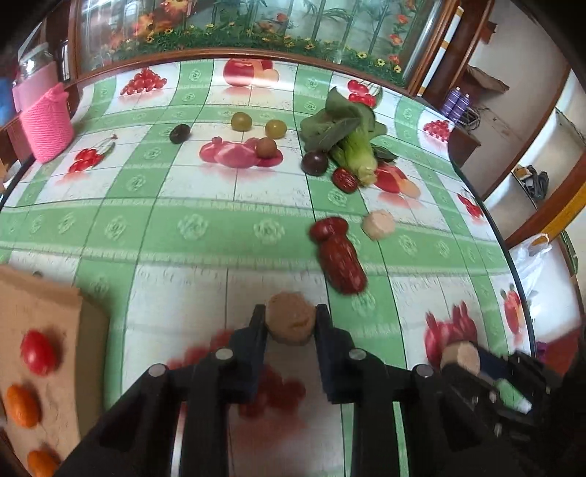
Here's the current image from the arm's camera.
Judging by eye, the green grapes located at (242, 121) are 22.4 cm from the camera.
Measured from the camera, the round tan crumbly puck located at (291, 320) is 9.9 cm away.
Seen from the camera, of the leafy bok choy located at (348, 139) and the pale pink-white puck located at (378, 225) the further one is the leafy bok choy.
